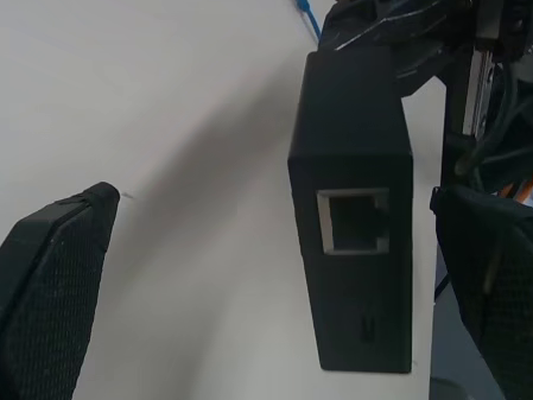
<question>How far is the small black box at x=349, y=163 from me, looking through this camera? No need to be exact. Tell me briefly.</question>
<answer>Approximately 0.07 metres.</answer>
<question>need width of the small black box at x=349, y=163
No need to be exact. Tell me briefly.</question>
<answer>Approximately 0.02 metres.</answer>
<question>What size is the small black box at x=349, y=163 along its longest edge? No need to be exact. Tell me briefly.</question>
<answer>Somewhere around 0.06 metres.</answer>
